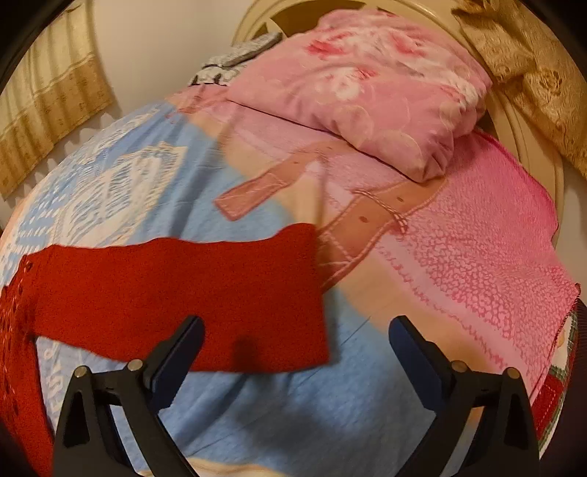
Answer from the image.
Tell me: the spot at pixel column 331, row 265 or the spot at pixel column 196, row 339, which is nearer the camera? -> the spot at pixel column 196, row 339
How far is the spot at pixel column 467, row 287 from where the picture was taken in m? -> 0.145 m
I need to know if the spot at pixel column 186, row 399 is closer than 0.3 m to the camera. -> yes
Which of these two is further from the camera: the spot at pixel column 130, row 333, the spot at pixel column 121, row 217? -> the spot at pixel column 121, row 217
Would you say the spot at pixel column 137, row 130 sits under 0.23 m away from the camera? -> no
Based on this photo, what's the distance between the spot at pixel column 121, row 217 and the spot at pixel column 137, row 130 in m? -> 0.465 m
